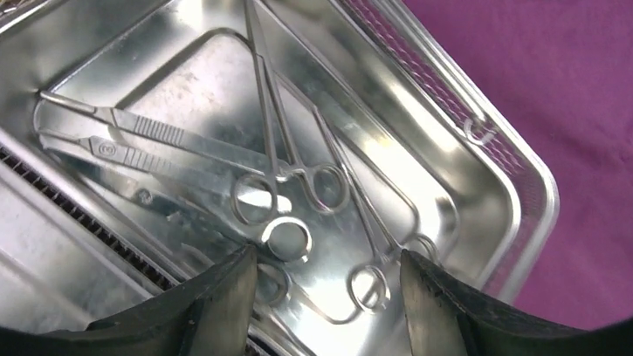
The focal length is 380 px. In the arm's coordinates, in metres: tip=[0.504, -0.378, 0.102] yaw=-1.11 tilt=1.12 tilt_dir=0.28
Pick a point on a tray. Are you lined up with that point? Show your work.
Tray: at (149, 57)
Going straight down, the gripper lands at: (286, 268)
Gap right in the image ≈ -0.080 m
Gap up in the image ≈ 0.109 m
Image right, in the arm's axes = (cos(yaw), sin(yaw)) = (cos(-1.11), sin(-1.11)) = (0.445, -0.896)
Image up, in the arm's axes = (-sin(yaw), cos(yaw)) = (0.896, 0.445)
Move = gap right × image right + gap up × image up = -0.080 × (0.445, -0.896) + 0.109 × (0.896, 0.445) = (0.062, 0.120) m
Goal = tip + move = (0.504, -0.378) + (0.062, 0.120) = (0.566, -0.258) m
Length of the move = √(0.062² + 0.120²) = 0.135 m
Lined up (within 0.02 m)? 0.135 ≥ 0.02, so no
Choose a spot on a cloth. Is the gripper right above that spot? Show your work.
Cloth: at (584, 65)
Going straight down, the gripper lands at: (286, 268)
Gap right in the image ≈ 0.275 m
Gap up in the image ≈ 0.192 m
Image right, in the arm's axes = (cos(yaw), sin(yaw)) = (cos(-1.11), sin(-1.11)) = (0.445, -0.896)
Image up, in the arm's axes = (-sin(yaw), cos(yaw)) = (0.896, 0.445)
Move = gap right × image right + gap up × image up = 0.275 × (0.445, -0.896) + 0.192 × (0.896, 0.445) = (0.294, -0.161) m
Goal = tip + move = (0.504, -0.378) + (0.294, -0.161) = (0.798, -0.539) m
Length of the move = √(0.294² + (-0.161)²) = 0.335 m
Lined up (within 0.02 m)? 0.335 ≥ 0.02, so no
